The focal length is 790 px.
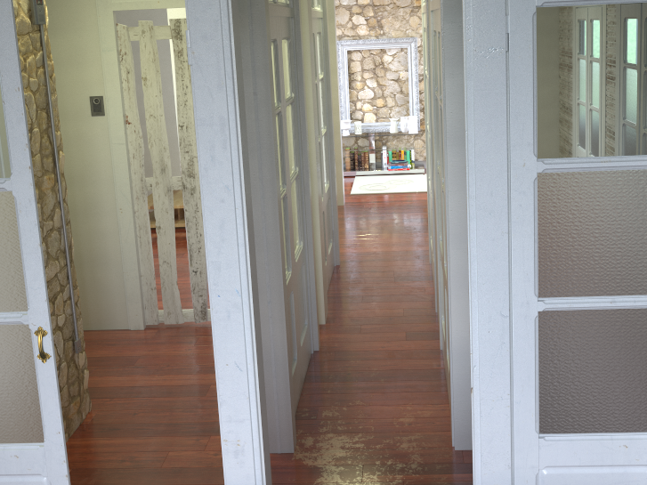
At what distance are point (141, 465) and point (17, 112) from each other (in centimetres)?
213

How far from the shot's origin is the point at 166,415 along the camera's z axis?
4.42m

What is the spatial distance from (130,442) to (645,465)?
2.59 metres

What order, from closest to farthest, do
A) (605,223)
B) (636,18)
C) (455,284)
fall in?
1. (636,18)
2. (605,223)
3. (455,284)

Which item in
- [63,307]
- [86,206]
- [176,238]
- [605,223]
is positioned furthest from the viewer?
[176,238]

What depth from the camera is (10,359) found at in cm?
263

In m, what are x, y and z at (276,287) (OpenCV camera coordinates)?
(-0.22, 0.21, 3.73)

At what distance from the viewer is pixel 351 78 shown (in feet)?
34.6

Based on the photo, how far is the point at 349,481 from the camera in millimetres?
3685

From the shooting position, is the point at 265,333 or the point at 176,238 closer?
the point at 265,333

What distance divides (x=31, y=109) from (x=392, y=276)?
11.2ft

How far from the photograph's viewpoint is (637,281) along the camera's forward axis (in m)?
2.36

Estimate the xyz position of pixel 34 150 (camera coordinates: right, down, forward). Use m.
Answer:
(-1.39, -0.44, 3.83)

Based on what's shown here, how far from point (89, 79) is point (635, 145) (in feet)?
12.9

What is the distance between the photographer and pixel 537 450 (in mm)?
2529

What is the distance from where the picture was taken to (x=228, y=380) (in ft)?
8.36

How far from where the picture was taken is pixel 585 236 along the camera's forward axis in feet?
7.68

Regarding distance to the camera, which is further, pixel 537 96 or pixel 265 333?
pixel 265 333

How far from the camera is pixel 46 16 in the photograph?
12.9 feet

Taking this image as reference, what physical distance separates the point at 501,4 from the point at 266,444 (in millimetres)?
1596

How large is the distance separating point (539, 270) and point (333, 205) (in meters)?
4.33

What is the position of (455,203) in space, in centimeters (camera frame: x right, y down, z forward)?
(60, -18, 354)
